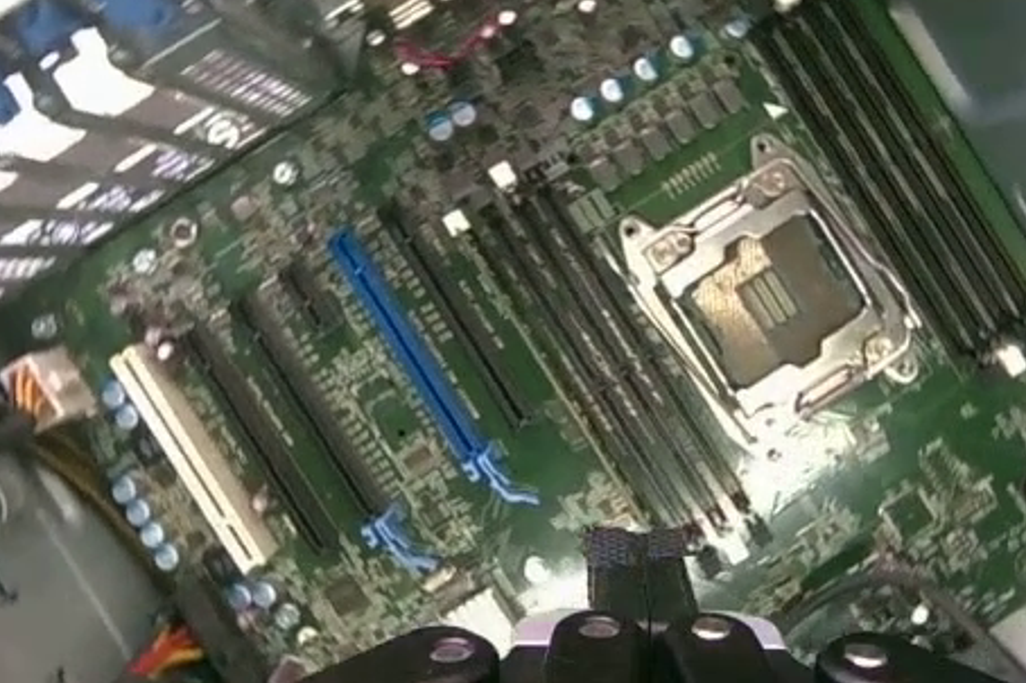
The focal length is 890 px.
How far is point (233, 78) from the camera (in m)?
0.246
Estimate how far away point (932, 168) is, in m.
0.323
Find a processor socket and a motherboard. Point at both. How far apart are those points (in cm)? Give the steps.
Processor socket: pixel (764, 288), depth ~ 32.0 cm
Motherboard: pixel (670, 258), depth ~ 31.4 cm
Difference across the image ~ 3.6 cm
Depth difference = 32.0 - 31.4 = 0.6 cm
Distance = sqrt(difference across the image**2 + depth difference**2) = sqrt(3.6**2 + 0.6**2) = 3.6 cm
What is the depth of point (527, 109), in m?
0.319
